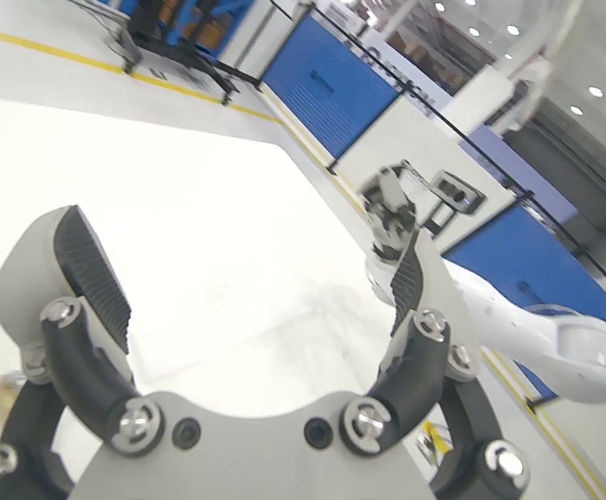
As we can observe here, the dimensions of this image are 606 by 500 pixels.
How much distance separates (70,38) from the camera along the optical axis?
5.239ft

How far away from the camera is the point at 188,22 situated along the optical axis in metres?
2.309

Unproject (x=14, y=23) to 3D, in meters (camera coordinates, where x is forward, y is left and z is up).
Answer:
(1.324, 1.582, 1.240)

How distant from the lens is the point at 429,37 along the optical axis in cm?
513.8

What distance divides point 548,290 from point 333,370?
291.3 centimetres

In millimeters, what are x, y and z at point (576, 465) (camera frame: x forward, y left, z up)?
(2797, -2276, -1791)

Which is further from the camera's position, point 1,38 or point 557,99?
point 557,99

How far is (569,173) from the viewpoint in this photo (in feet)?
16.578

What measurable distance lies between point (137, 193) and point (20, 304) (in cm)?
36.0

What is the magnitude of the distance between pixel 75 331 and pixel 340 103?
3.388 meters

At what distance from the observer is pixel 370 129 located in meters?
3.015

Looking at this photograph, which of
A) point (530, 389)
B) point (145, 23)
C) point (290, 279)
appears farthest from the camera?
point (530, 389)

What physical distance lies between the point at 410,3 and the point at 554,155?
332.9 centimetres

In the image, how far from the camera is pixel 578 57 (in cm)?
446.8

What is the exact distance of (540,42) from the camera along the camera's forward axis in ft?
14.015

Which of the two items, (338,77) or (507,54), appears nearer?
(338,77)

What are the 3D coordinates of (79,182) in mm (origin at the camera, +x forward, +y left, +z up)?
(334, 267, 79)

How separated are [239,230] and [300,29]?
3.423 m

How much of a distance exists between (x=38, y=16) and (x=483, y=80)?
5372 mm

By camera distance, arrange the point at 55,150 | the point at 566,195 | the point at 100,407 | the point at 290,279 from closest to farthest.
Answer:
the point at 100,407 → the point at 55,150 → the point at 290,279 → the point at 566,195

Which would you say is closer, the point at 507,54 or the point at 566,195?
the point at 507,54

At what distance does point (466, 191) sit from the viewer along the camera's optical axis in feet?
1.419

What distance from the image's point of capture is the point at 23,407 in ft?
0.217
